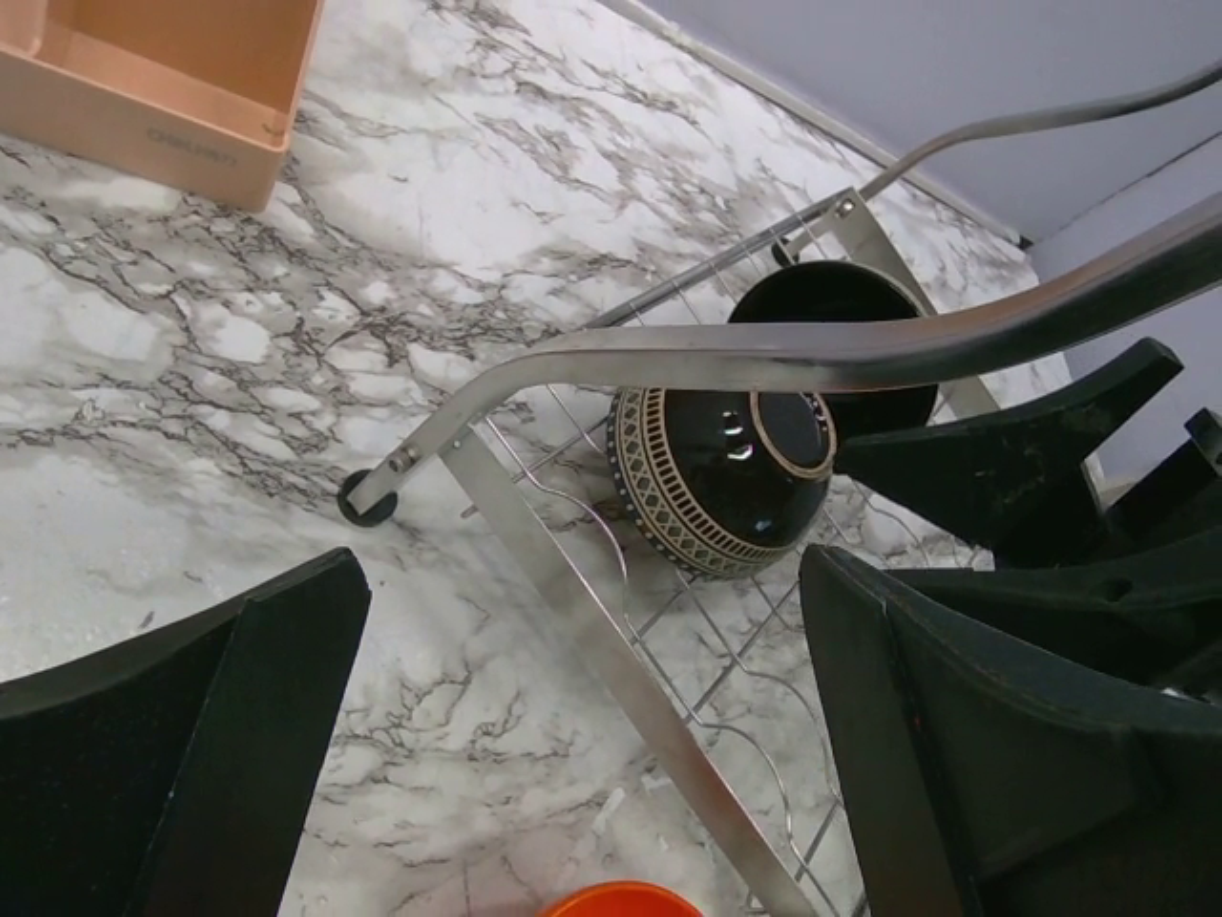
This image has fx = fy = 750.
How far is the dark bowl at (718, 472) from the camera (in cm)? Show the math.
Actual size ≈ 9.2 cm
Opposite edges: (615, 480), (827, 489)
Apparent size = sqrt((827 - 615)^2 + (489 - 480)^2) = 212 px
Depth = focal length * actual size / apparent size = 750 * 9.2 / 212 = 32.5 cm
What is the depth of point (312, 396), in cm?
31.5
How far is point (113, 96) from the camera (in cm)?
27.0
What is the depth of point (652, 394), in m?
0.32
